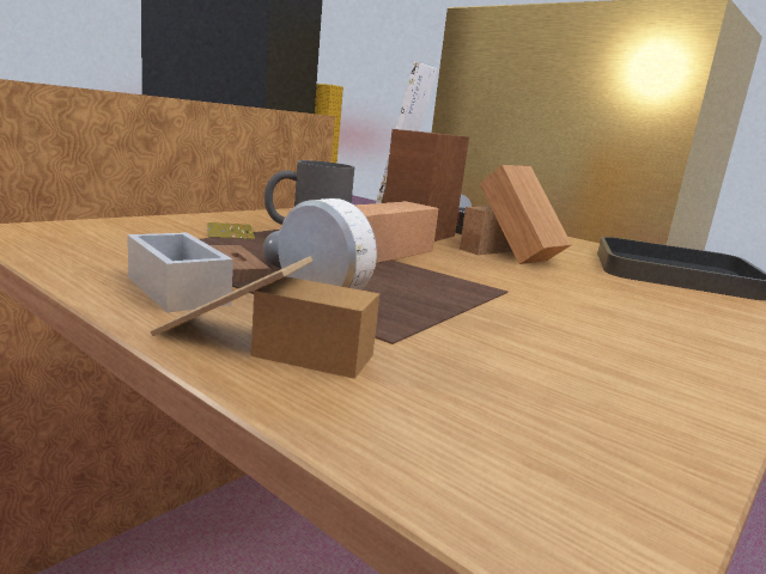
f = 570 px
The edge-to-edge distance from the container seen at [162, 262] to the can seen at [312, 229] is 4.7 cm.
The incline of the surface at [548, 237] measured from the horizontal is 47°.
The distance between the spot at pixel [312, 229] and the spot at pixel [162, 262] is 11.6 cm.
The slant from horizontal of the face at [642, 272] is 90°.
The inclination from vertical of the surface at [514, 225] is 0°.
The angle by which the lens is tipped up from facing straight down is 74°.
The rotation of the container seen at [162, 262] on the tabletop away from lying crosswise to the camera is 51°.
